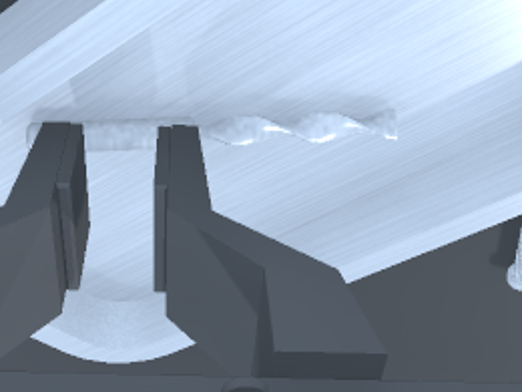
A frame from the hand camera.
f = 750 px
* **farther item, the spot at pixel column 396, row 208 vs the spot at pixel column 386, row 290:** The spot at pixel column 386, row 290
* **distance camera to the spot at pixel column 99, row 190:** 14.3 cm
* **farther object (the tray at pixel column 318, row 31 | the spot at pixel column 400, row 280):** The spot at pixel column 400, row 280
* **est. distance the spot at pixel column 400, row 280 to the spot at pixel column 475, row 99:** 6.7 cm
